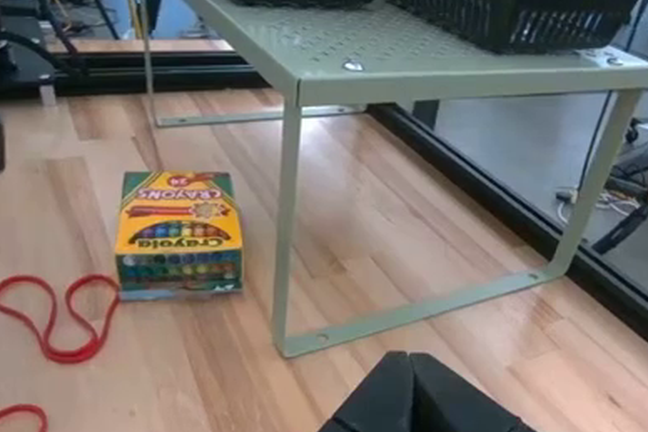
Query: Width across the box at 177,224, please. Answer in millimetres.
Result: Best guess: 72 mm.
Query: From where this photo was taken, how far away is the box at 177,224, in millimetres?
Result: It's about 339 mm away.
